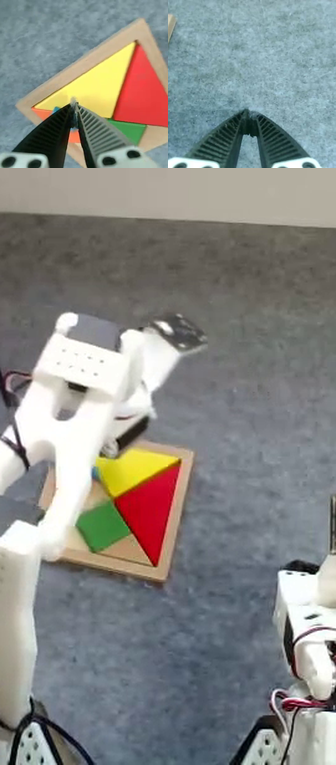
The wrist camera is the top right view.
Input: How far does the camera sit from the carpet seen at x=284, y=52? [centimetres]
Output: Approx. 16.2 cm
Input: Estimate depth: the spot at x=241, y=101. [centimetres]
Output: Approx. 15.0 cm
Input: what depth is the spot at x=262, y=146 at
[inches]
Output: Approx. 3.5 in
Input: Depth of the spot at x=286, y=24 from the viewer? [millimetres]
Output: Approx. 171 mm
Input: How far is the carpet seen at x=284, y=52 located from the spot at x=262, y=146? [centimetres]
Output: Approx. 10.3 cm
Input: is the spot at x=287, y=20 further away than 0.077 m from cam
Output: Yep
